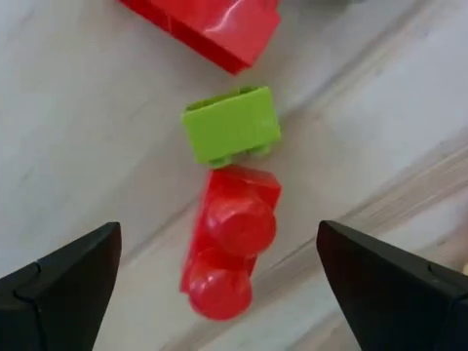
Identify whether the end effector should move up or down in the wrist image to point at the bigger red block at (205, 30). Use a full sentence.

Seen from the hand camera, aiming at the bigger red block at (205, 30) calls for a shift up.

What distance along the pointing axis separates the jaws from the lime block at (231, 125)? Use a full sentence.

The forward distance from the fingertips along the tool axis to the lime block at (231, 125) is 1.4cm.

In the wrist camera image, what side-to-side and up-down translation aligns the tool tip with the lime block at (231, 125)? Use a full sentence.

The horizontal and vertical correction to target the lime block at (231, 125) is 0.3cm to the right and 3.5cm up.

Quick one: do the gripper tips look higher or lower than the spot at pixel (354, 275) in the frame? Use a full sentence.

In the frame, the gripper tips appear higher than the spot at pixel (354, 275).

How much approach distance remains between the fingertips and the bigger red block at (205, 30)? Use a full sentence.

The forward distance from the fingertips along the tool axis to the bigger red block at (205, 30) is 1.4cm.

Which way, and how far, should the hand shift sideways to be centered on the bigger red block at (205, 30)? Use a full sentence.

Measured sideways from the fingers, the position of the bigger red block at (205, 30) is 0.6cm to the left.

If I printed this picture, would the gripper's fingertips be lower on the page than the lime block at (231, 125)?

Yes.

